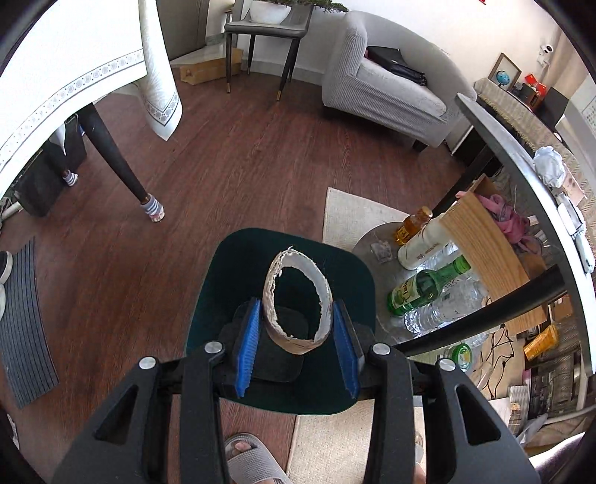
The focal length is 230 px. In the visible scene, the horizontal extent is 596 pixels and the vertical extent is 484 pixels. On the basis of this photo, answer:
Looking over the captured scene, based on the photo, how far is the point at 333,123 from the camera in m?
1.048

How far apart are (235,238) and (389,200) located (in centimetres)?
71.5

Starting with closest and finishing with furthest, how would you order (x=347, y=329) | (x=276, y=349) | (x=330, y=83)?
(x=347, y=329) < (x=276, y=349) < (x=330, y=83)

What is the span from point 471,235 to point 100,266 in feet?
2.754

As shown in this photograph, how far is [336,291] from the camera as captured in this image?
38.9 cm

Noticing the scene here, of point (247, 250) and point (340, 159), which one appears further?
point (340, 159)

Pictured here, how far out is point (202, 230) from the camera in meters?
0.604

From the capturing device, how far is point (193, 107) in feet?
3.013

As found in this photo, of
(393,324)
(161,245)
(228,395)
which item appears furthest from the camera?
(161,245)

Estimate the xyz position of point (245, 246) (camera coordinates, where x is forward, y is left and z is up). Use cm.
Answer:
(32.4, 7.3, 0.1)

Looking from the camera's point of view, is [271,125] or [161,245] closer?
[161,245]

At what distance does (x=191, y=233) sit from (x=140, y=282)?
0.655 feet

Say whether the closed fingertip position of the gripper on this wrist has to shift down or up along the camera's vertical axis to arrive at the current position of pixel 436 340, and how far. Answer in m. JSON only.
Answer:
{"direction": "down", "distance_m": 0.092}

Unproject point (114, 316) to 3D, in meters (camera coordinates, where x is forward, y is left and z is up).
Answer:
(0.427, 0.463, -0.177)

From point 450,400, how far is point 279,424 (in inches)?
20.11

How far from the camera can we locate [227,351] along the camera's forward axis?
3.03 inches

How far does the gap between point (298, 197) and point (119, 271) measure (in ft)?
1.947

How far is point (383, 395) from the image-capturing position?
0.055 meters

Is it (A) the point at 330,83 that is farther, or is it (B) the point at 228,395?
(A) the point at 330,83

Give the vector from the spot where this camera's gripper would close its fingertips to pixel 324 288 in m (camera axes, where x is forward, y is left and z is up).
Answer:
(0.000, -0.017, 0.010)

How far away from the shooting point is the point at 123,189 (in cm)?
61.0

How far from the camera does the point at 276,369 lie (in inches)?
17.99

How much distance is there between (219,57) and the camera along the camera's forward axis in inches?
47.97

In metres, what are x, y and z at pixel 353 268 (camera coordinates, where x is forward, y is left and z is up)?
(0.329, -0.085, -0.031)

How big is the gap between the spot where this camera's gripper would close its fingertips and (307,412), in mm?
164

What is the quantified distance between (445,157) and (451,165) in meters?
0.083

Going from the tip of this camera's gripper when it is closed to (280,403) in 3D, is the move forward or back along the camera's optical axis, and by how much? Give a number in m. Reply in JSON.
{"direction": "forward", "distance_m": 0.081}
